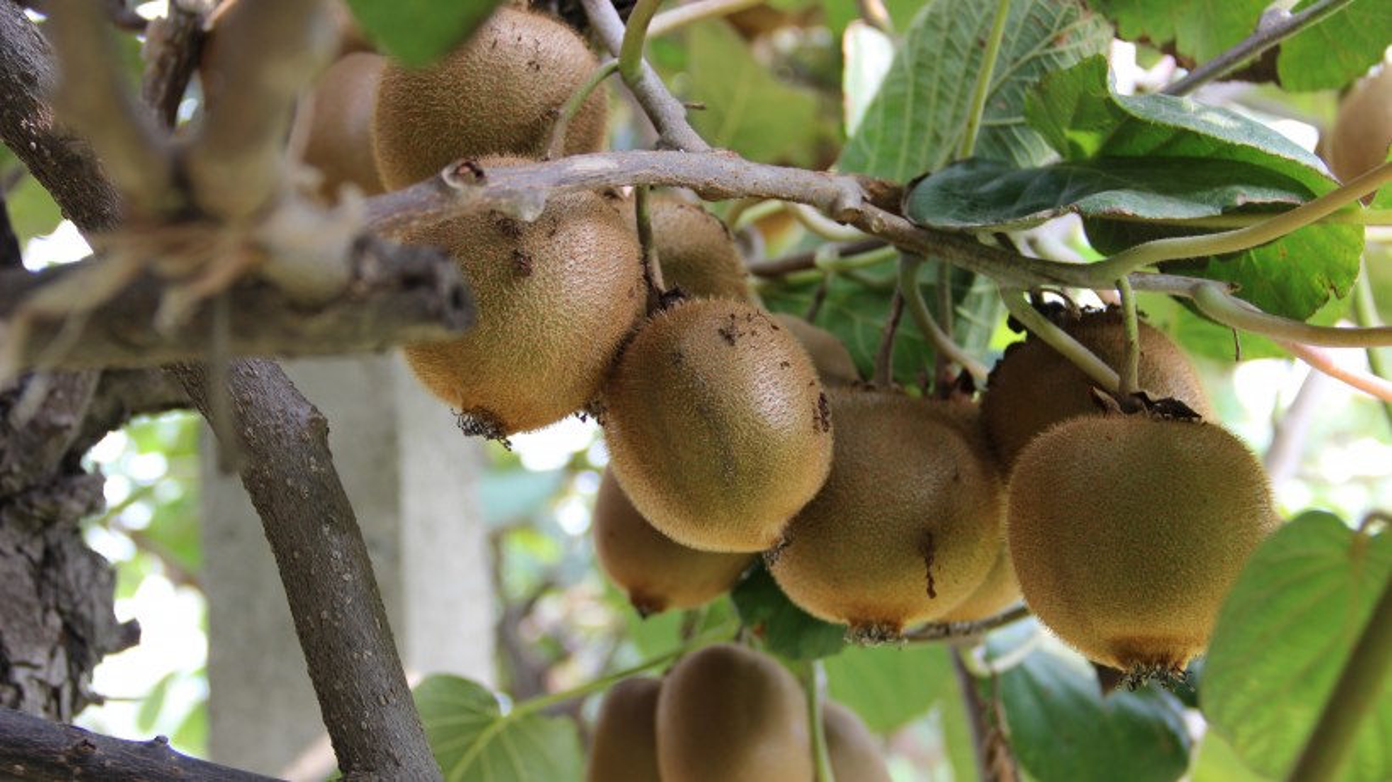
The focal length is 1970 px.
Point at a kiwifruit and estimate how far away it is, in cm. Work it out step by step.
Position in the image: (535, 311)
Edges: (467, 430), (606, 192)
Size in pixels = √((606 - 467)² + (430 - 192)²) = 276 px
Real size ≈ 5.6 cm
Distance from the camera = focal length × real size / size in pixels = 1970 × 5.6 / 276 = 40.0 cm
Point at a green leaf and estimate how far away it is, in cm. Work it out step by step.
Position in the image: (1092, 192)
Edges: (909, 199), (1302, 185)
Size in pixels = √((1302 - 909)² + (199 - 185)²) = 393 px
Real size ≈ 8.8 cm
Distance from the camera = focal length × real size / size in pixels = 1970 × 8.8 / 393 = 44.1 cm
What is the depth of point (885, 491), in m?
0.444
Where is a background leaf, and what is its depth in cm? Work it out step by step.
Position in the image: (783, 620)
Edges: (735, 586), (834, 653)
Size in pixels = √((834 - 735)² + (653 - 586)²) = 120 px
Real size ≈ 3.2 cm
Distance from the camera = focal length × real size / size in pixels = 1970 × 3.2 / 120 = 52.5 cm
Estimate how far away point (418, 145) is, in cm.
42.7
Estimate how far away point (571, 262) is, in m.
0.401
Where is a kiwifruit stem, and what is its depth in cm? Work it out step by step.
Position in the image: (929, 323)
Edges: (900, 258), (980, 382)
Size in pixels = √((980 - 900)² + (382 - 258)²) = 148 px
Real size ≈ 3.6 cm
Distance from the camera = focal length × real size / size in pixels = 1970 × 3.6 / 148 = 47.9 cm
